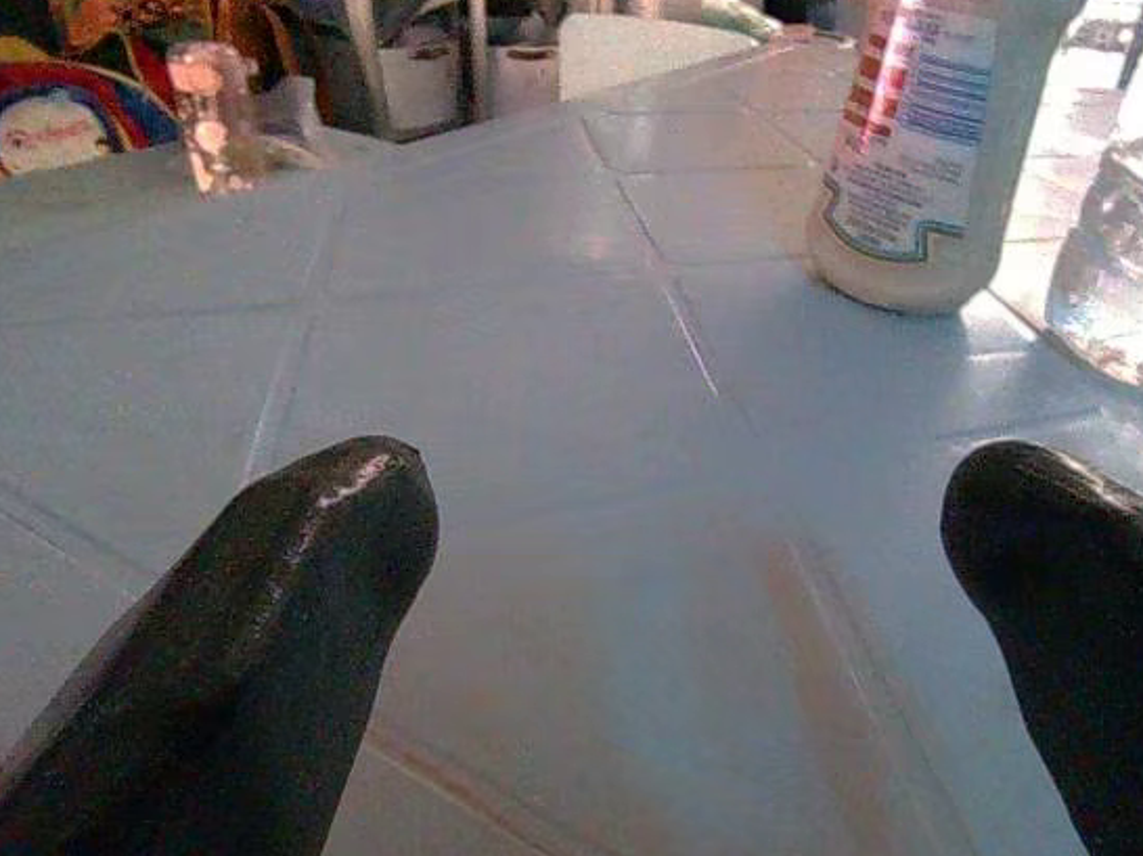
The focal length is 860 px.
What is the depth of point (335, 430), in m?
0.191
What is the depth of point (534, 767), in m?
0.123
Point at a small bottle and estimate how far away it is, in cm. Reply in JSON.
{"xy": [972, 13], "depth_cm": 21.7}
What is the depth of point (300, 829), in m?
0.069
